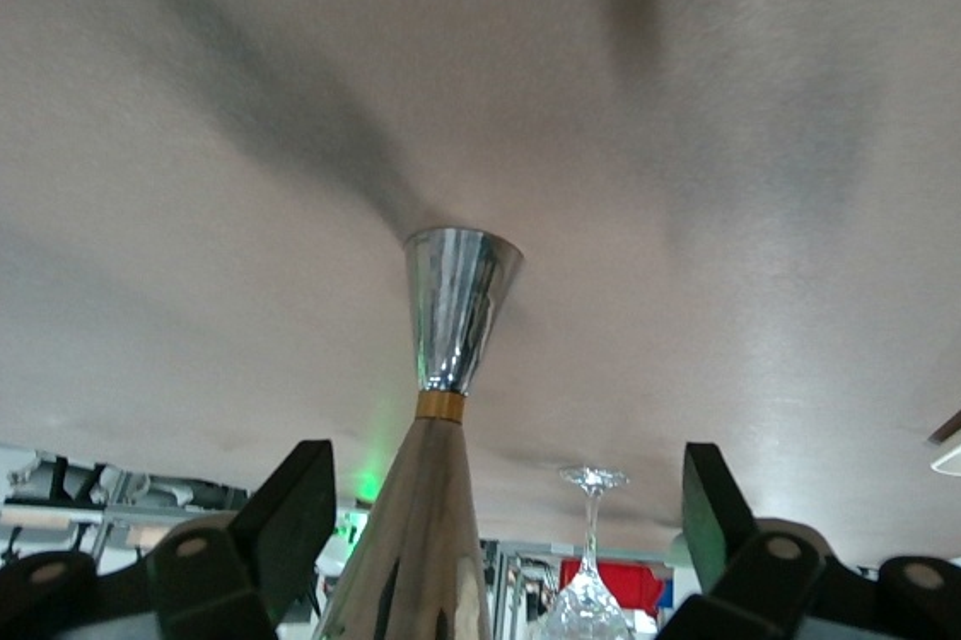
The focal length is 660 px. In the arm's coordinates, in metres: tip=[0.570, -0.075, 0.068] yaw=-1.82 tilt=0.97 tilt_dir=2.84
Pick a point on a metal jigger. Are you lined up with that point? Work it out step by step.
Metal jigger: pixel (410, 584)
Spot straight below the gripper: (530, 224)
Offset right in the picture ≈ -0.022 m
Offset up in the picture ≈ -0.007 m
Picture right, in the arm's axes = (cos(yaw), sin(yaw)) = (cos(-1.82), sin(-1.82)) = (-0.247, -0.969)
Picture up, in the arm's axes = (-sin(yaw), cos(yaw)) = (0.969, -0.247)
Move = offset right × picture right + offset up × picture up = -0.022 × (-0.247, -0.969) + (-0.007) × (0.969, -0.247) = (-0.001, 0.023) m
New position = tip + move = (0.570, -0.075) + (-0.001, 0.023) = (0.569, -0.052) m
Length of the move = √((-0.001)² + 0.023²) = 0.023 m
Lined up (within 0.02 m)? 0.023 ≥ 0.02, so no
